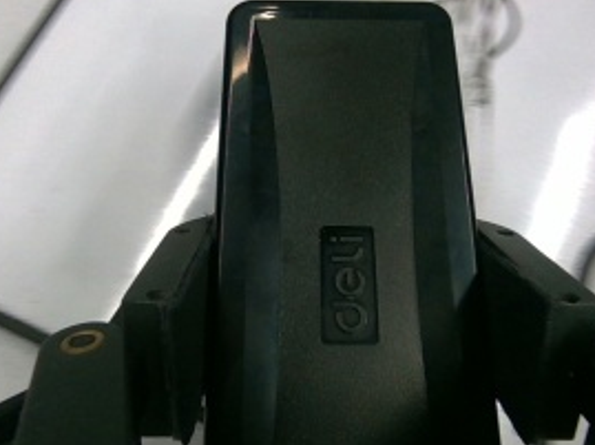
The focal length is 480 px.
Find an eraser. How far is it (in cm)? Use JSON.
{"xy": [341, 233], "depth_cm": 8.0}
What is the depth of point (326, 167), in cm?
8.3
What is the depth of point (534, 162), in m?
0.125
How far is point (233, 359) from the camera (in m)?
0.074
